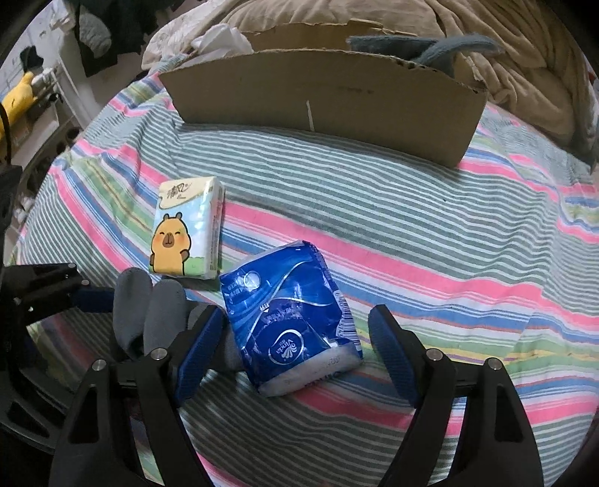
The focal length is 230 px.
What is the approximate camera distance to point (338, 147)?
147 millimetres

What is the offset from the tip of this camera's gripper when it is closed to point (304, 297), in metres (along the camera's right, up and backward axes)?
(0.003, 0.012, 0.022)

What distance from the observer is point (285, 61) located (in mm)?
107

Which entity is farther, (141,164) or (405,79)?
(141,164)

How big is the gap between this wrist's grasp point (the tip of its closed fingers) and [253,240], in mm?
50

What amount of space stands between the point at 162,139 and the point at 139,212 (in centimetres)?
7.8

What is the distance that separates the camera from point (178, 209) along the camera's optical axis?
0.424 feet

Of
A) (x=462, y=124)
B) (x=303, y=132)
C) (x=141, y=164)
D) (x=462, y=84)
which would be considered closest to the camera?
(x=462, y=84)

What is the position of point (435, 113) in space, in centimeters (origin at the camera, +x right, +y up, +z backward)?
(8.2, 7.7, -10.0)

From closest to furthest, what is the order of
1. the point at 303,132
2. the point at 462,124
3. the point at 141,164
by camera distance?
the point at 462,124
the point at 303,132
the point at 141,164

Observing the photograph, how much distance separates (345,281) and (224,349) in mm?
75

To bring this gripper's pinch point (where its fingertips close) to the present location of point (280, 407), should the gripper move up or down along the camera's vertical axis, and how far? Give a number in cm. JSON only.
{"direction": "down", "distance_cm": 4.8}

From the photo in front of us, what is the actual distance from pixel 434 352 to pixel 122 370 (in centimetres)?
11.8

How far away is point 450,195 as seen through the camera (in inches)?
4.77

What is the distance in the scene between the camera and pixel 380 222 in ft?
0.40

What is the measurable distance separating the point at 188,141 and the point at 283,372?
0.19 metres

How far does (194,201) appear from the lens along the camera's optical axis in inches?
5.09

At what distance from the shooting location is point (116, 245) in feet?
0.50

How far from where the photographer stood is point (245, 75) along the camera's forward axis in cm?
12.5

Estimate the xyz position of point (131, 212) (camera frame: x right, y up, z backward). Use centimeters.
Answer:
(-14.9, 2.9, -16.9)

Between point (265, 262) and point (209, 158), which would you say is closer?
point (265, 262)

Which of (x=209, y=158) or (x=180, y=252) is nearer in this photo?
(x=180, y=252)

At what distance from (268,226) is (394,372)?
0.11 metres

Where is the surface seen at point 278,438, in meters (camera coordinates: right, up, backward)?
(-0.009, -0.102, -0.090)

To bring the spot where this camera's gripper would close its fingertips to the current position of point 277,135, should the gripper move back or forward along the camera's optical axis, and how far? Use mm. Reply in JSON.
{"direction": "forward", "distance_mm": 28}

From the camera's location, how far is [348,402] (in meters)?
0.09

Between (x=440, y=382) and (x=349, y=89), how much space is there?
0.493 feet
